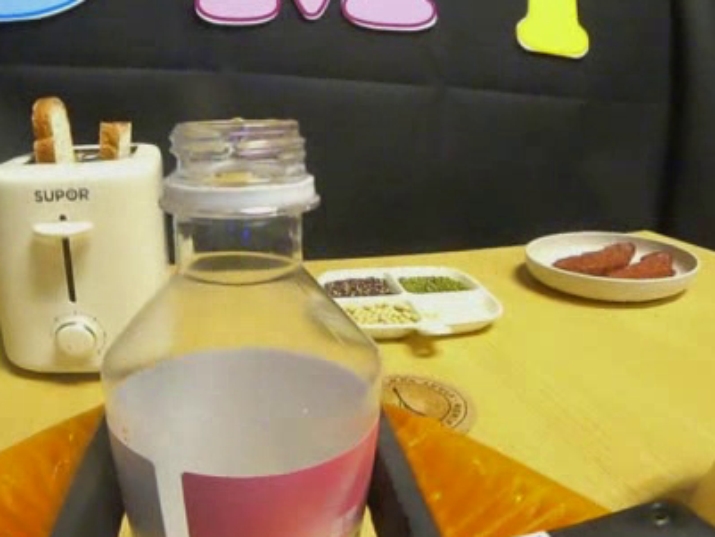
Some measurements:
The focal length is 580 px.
From the lens, the divided white tray at (410, 298) is about 541 millimeters away.
From the viewpoint of this photo, the white toaster at (72, 263) is 336 millimeters away.
Out of pixel (608, 427) and pixel (453, 275), the one further from the camera is pixel (453, 275).
From the look of it, pixel (644, 368) is 428 millimeters from the camera.
The vector from the white toaster at (72, 263) to the divided white tray at (410, 298) has a length of 308 millimeters.
From the look of it, pixel (236, 52) is 680 millimeters from the camera.
The camera sees pixel (683, 322) at a depth of 513 millimeters.
Relative to the camera, pixel (532, 495) sits at a depth of 109 millimeters.
